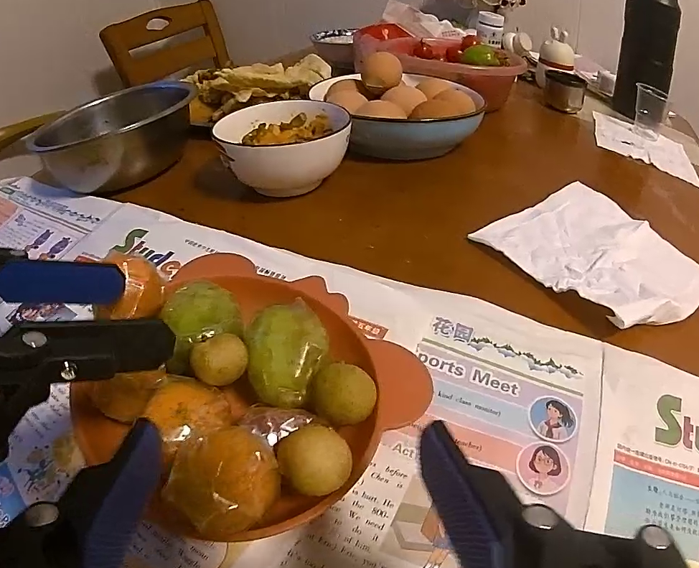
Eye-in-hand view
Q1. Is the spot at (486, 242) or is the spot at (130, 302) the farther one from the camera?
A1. spot at (486, 242)

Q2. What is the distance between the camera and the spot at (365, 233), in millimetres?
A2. 316

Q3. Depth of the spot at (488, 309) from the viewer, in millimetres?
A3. 252

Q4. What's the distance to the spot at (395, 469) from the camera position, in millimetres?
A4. 179

